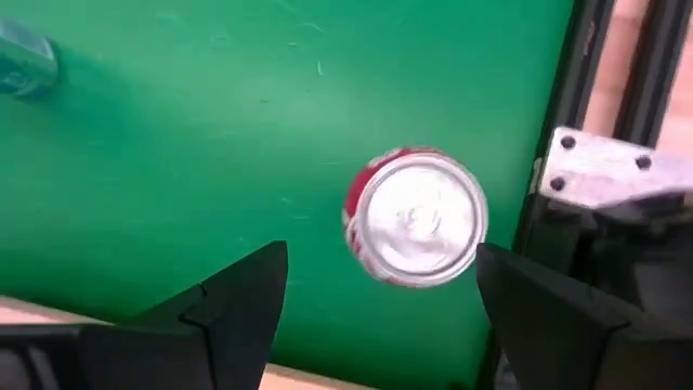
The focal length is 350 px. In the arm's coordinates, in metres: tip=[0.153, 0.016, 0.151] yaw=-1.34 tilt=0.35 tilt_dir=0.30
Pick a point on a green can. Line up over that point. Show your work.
Green can: pixel (27, 54)
Spot straight below the gripper: (376, 242)
Error right in the picture ≈ -0.238 m
Error up in the picture ≈ 0.118 m
Picture right, in the arm's axes = (cos(yaw), sin(yaw)) = (cos(-1.34), sin(-1.34)) = (0.229, -0.973)
Picture up, in the arm's axes = (-sin(yaw), cos(yaw)) = (0.973, 0.229)
Move = error right × picture right + error up × picture up = -0.238 × (0.229, -0.973) + 0.118 × (0.973, 0.229) = (0.060, 0.259) m
Target = tip + move = (0.153, 0.016) + (0.060, 0.259) = (0.213, 0.275) m
Length of the move = √(0.060² + 0.259²) = 0.266 m
Lined up already (within 0.02 m)? 0.266 ≥ 0.02, so no
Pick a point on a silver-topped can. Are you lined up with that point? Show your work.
Silver-topped can: pixel (415, 211)
Spot straight below the gripper: (376, 242)
Error right in the picture ≈ 0.015 m
Error up in the picture ≈ 0.013 m
Picture right, in the arm's axes = (cos(yaw), sin(yaw)) = (cos(-1.34), sin(-1.34)) = (0.229, -0.973)
Picture up, in the arm's axes = (-sin(yaw), cos(yaw)) = (0.973, 0.229)
Move = error right × picture right + error up × picture up = 0.015 × (0.229, -0.973) + 0.013 × (0.973, 0.229) = (0.016, -0.012) m
Target = tip + move = (0.153, 0.016) + (0.016, -0.012) = (0.169, 0.004) m
Length of the move = √(0.016² + (-0.012)²) = 0.02000 m
Lined up (within 0.02 m)? 0.02000 ≥ 0.02, so no
